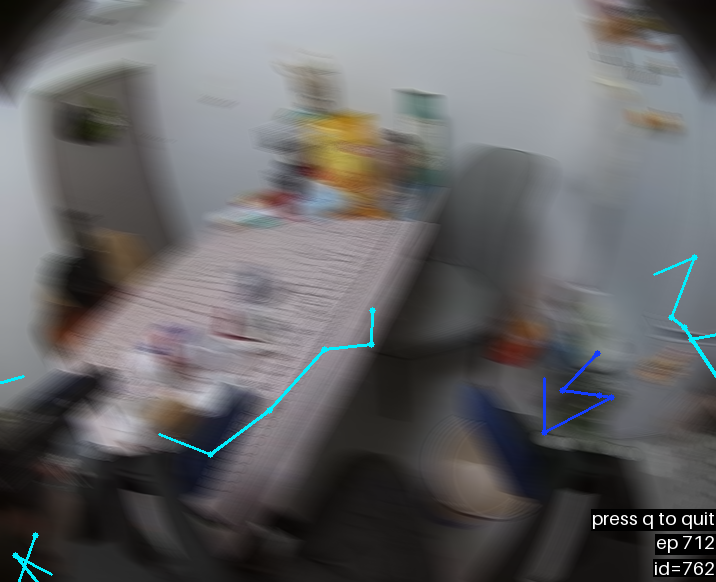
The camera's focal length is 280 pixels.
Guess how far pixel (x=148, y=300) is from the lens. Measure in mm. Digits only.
502
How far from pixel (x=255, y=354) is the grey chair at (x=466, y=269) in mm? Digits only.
870
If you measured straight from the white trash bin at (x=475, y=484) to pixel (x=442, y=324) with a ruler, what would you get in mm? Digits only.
468
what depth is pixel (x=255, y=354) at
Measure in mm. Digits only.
329
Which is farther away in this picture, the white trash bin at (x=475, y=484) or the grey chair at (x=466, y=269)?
grey chair
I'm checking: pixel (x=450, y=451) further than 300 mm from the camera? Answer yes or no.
yes
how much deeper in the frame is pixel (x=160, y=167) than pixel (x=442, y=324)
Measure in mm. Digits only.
686
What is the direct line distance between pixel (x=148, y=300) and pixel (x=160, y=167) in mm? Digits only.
1694
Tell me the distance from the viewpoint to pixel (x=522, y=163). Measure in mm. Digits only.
596
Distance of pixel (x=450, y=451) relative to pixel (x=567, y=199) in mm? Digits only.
984
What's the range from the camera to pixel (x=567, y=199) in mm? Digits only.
776
